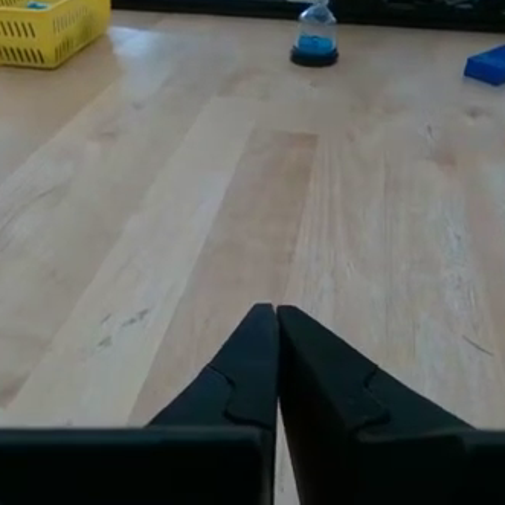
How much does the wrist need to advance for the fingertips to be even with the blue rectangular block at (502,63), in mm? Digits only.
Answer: 357
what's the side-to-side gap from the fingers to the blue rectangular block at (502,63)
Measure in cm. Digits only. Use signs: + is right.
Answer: 23
